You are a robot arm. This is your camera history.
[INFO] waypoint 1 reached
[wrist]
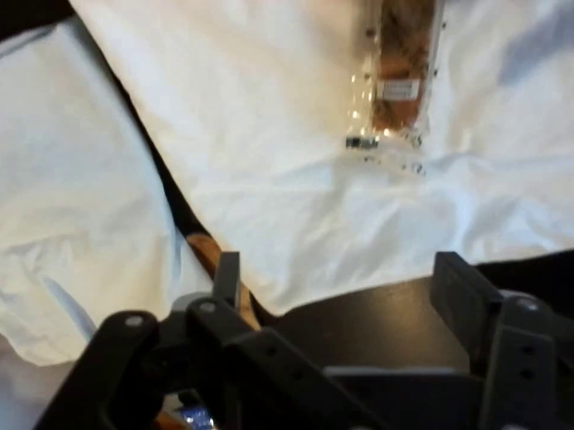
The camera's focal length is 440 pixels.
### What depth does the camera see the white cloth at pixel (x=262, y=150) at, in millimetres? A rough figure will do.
282 millimeters.

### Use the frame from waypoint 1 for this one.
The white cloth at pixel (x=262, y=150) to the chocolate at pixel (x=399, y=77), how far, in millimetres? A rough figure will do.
94 millimeters.

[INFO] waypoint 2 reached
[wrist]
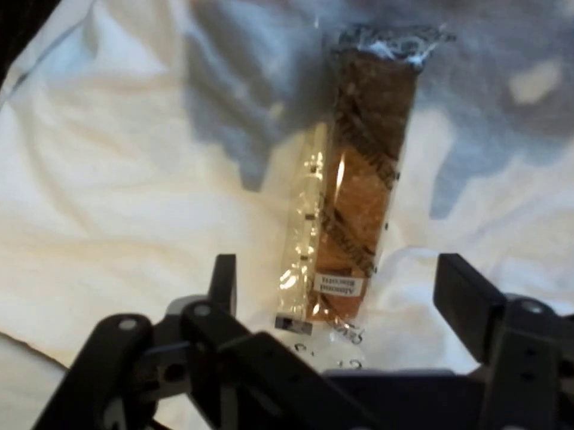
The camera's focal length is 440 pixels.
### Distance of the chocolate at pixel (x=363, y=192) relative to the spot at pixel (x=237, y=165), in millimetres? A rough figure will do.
53 millimeters.

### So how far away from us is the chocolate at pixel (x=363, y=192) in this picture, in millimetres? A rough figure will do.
162 millimeters.

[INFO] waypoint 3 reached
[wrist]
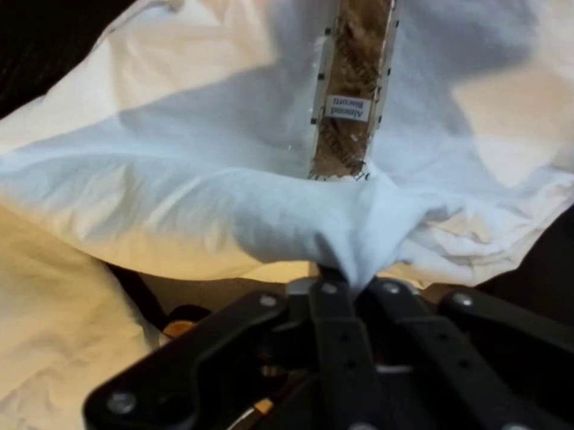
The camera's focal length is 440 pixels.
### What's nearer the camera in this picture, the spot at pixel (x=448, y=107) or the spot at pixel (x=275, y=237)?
The spot at pixel (x=275, y=237).

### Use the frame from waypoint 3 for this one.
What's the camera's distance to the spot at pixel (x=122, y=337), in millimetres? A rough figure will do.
304 millimeters.

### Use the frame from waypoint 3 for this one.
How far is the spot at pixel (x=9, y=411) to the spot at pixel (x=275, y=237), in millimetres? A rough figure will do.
297 millimeters.

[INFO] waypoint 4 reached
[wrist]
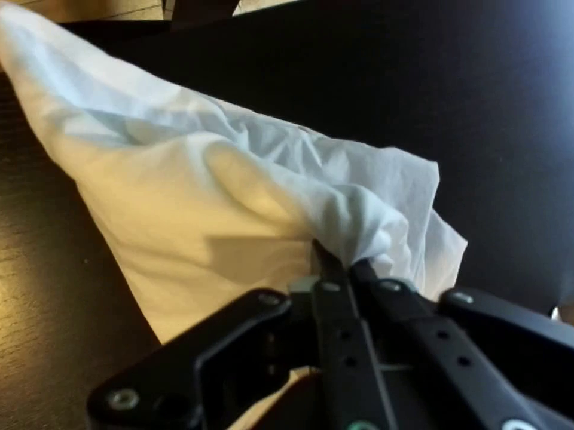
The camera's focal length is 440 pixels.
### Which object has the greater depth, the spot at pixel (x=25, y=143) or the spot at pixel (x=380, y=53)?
The spot at pixel (x=380, y=53).

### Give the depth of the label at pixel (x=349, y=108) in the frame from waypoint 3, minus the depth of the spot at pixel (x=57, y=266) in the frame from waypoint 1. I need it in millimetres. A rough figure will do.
-113 millimeters.

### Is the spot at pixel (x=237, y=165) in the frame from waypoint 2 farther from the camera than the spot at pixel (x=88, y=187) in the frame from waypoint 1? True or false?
False.

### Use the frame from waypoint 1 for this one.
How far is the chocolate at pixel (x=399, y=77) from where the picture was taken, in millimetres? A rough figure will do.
230 millimeters.

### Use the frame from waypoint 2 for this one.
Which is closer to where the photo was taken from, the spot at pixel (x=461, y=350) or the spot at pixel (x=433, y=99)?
The spot at pixel (x=433, y=99).

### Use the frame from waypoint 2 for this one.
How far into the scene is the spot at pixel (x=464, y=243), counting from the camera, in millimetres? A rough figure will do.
201 millimeters.

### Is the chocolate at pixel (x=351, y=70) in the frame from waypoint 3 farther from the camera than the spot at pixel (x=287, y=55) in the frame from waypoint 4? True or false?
False.

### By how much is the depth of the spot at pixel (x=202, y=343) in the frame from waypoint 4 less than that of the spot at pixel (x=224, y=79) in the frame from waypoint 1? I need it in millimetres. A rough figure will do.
155 millimeters.

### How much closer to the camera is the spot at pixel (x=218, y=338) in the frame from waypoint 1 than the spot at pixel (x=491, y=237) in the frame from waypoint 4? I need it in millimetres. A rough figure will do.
299 millimeters.

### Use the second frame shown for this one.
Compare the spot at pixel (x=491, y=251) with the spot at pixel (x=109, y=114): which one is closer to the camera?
The spot at pixel (x=109, y=114).

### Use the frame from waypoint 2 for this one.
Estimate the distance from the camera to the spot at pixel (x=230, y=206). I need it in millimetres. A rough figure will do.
193 millimeters.

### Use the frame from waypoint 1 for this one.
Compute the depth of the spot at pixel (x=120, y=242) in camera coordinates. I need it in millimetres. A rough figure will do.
329 millimeters.

